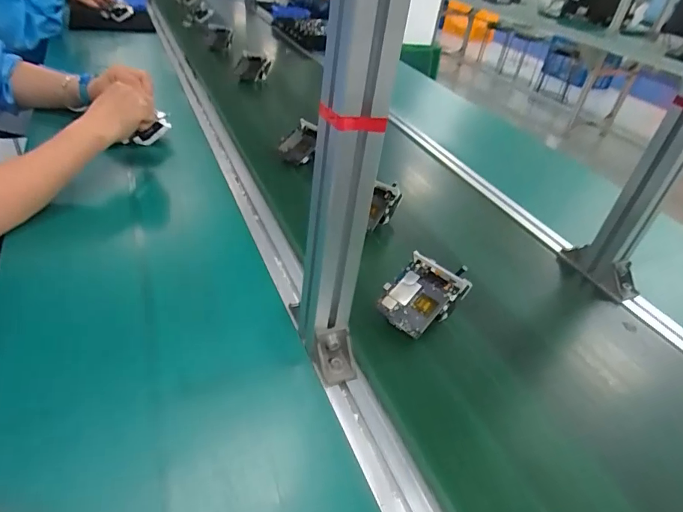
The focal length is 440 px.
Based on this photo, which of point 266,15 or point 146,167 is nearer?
point 146,167

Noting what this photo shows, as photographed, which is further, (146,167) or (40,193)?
(146,167)

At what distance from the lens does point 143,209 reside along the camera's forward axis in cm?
70.0

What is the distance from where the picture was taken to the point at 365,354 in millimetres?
491

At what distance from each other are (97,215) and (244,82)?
645mm

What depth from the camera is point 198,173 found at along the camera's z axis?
2.509 ft

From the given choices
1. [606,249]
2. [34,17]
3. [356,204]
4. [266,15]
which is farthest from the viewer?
[266,15]

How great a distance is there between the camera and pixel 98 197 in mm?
673

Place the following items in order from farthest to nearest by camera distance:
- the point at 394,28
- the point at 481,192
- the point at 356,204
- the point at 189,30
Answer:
the point at 189,30, the point at 481,192, the point at 356,204, the point at 394,28

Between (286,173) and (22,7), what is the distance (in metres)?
1.111

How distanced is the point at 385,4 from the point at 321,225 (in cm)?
18.3

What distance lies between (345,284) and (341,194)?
0.101 meters

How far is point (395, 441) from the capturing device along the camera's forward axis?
40.4cm

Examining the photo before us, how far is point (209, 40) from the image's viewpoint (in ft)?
4.815

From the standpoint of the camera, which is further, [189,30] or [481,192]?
[189,30]

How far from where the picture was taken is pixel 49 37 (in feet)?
4.440

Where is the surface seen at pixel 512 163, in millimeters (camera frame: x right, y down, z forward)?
(588, -318, 1509)

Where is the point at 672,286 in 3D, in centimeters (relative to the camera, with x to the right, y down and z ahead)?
(158.7, 14.6, 210.8)

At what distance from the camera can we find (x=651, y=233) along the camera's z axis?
2.067m

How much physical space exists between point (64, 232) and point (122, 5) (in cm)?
118.9

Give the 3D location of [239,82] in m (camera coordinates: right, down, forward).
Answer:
(-0.277, -0.470, 1.192)

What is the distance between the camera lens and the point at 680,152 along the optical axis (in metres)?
0.521

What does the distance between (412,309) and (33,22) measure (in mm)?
1500
